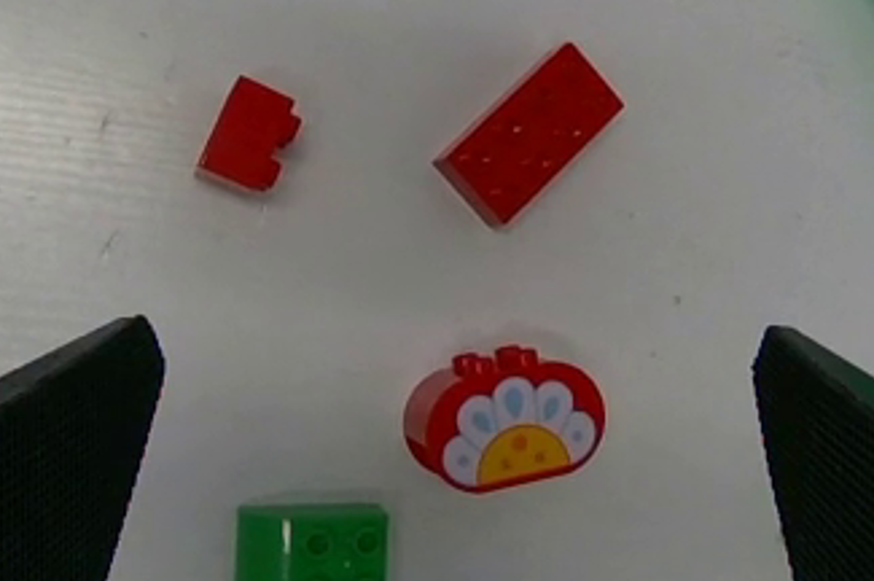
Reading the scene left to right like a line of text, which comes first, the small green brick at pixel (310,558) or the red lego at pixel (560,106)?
the small green brick
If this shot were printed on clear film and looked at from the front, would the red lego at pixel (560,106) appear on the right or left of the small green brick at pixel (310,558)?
right
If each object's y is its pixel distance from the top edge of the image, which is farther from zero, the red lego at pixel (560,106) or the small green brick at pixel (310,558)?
the small green brick
